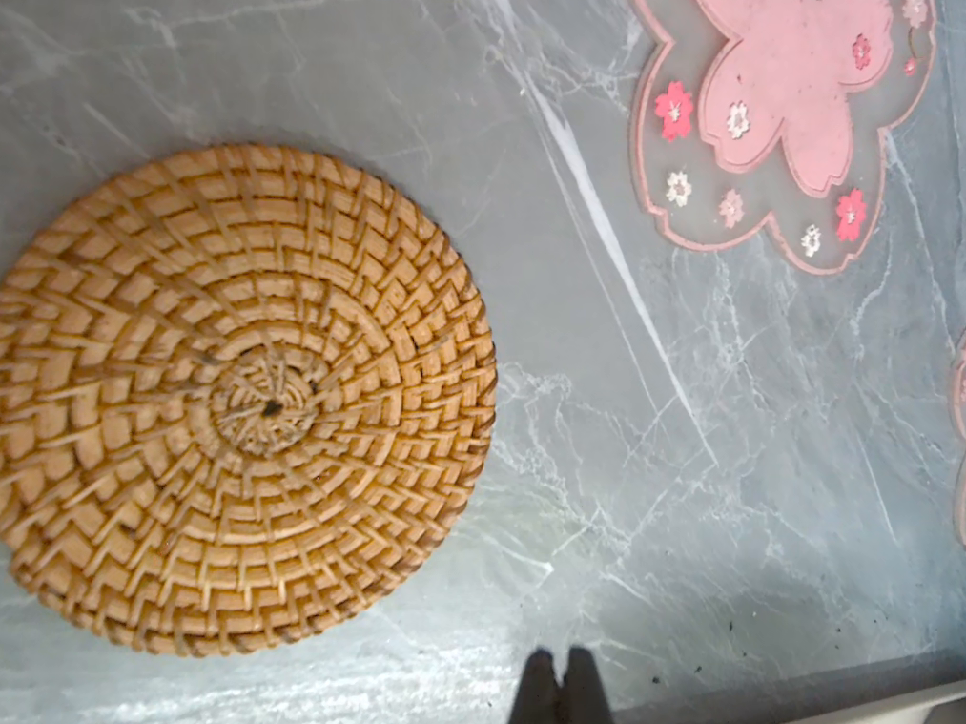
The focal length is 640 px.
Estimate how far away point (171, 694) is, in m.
0.15
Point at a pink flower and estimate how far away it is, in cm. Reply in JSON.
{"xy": [790, 23], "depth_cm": 21.6}
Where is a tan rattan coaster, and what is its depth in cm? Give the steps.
Position in the image: (231, 376)
Opposite edges: (142, 168), (321, 629)
Size in the image = sqrt((321 - 142)^2 + (629 - 168)^2) = 495 px
Physical size: about 10.5 cm
Depth = focal length * physical size / size in the image = 640 * 10.5 / 495 = 13.6 cm
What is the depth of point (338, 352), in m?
0.15
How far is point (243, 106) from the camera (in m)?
0.14
